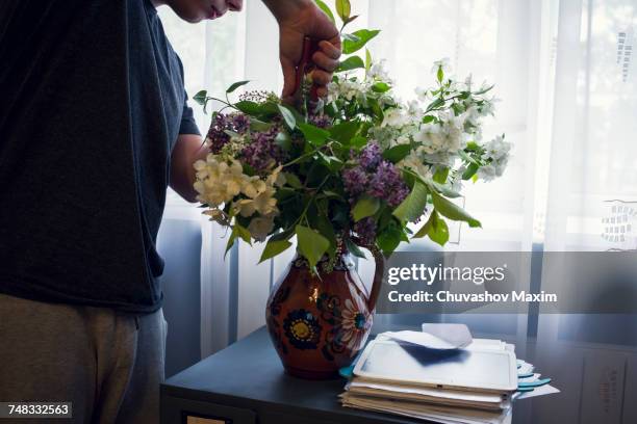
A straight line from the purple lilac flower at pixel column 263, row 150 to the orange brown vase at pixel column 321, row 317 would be 1.1 ft long.
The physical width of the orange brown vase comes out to 0.7 ft.
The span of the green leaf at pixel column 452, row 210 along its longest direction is 0.3 ft.
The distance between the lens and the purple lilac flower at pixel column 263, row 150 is 4.9 ft.
